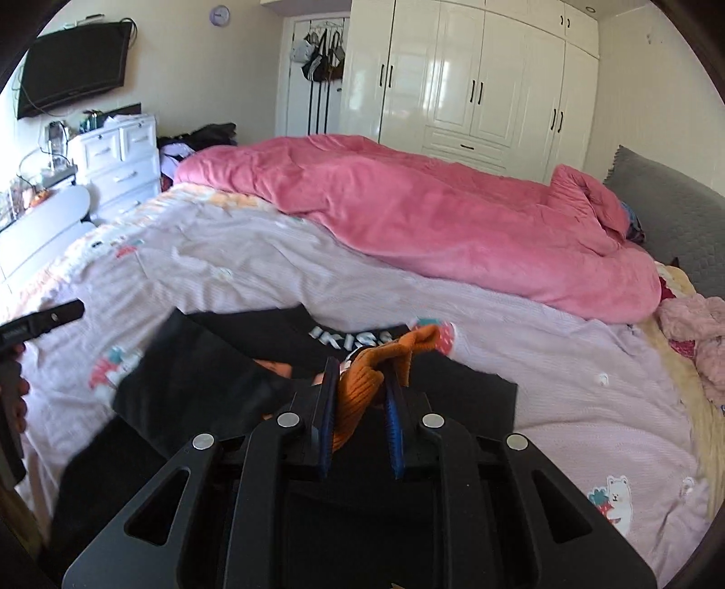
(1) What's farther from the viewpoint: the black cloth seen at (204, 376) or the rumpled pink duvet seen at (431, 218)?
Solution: The rumpled pink duvet, it's more distant.
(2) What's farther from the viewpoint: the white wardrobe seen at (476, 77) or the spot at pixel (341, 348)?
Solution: The white wardrobe seen at (476, 77), it's more distant.
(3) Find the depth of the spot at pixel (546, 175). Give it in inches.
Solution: I'd say 78.3 in.
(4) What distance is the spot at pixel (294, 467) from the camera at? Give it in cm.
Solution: I'd say 6.0 cm.
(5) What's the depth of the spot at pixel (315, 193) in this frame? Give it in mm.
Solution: It's about 569 mm away.
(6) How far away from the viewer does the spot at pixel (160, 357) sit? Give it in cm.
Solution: Maybe 23.7 cm.
